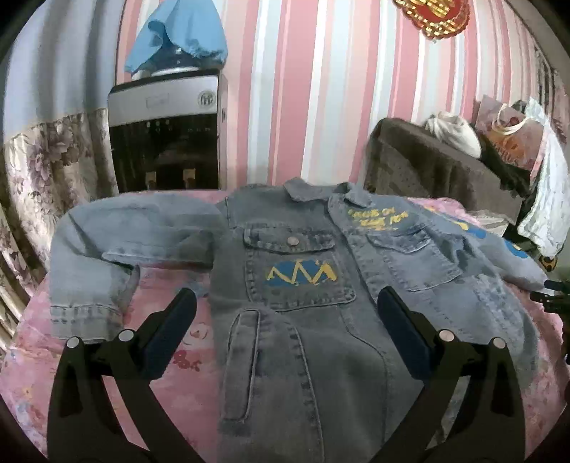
Estimate the real-world distance between the spot at pixel (341,362) and the spot at pixel (360,334). Measure in centimeters. Reply in plain English. About 7.7 cm.
What's the camera's distance to the spot at pixel (341,362)? Measure in centimeters. Reply in plain English. Around 13.8 cm.
The spot at pixel (328,377) is how far from the camera? Measure in centimeters. Reply in plain English. About 12.7 cm from the camera.
